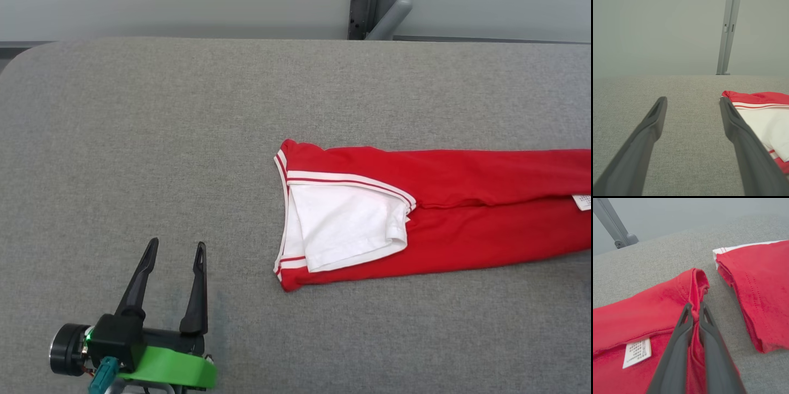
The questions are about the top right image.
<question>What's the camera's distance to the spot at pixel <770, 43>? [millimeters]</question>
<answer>Depth: 728 millimeters.</answer>
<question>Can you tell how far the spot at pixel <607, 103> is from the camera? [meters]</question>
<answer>0.310 meters from the camera.</answer>
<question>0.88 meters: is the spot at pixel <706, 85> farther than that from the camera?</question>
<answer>no</answer>
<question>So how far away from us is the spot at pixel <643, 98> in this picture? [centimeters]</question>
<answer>Depth: 32.4 centimeters.</answer>
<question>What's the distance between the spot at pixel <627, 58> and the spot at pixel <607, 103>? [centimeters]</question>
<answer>Around 48.9 centimeters.</answer>
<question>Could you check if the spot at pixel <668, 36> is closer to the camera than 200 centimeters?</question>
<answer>yes</answer>
